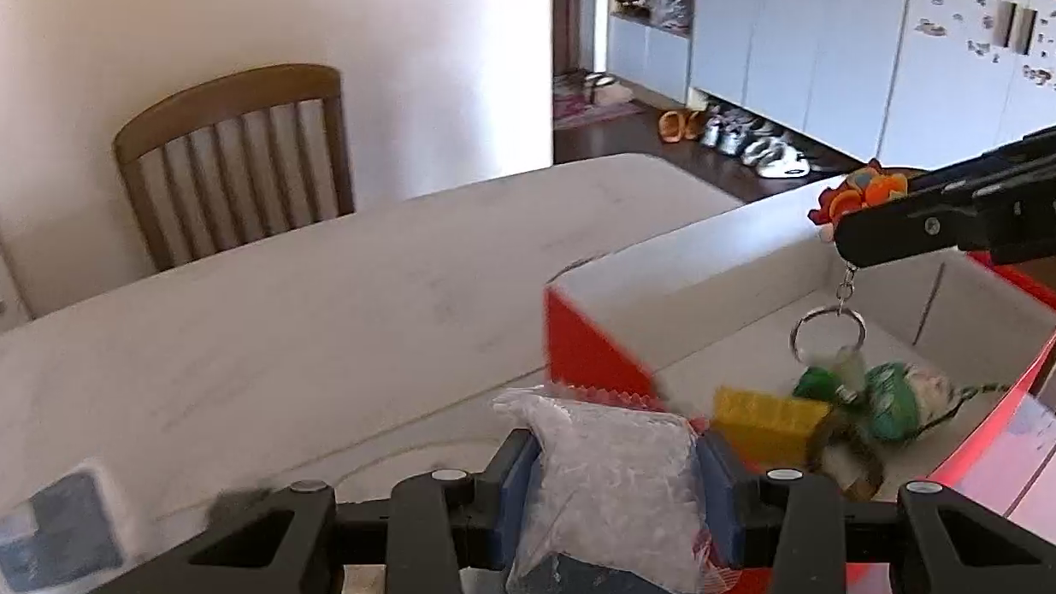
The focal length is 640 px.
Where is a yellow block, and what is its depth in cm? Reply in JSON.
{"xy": [767, 430], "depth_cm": 36.6}
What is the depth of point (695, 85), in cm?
274.7
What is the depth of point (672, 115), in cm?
275.8
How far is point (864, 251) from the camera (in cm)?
19.1
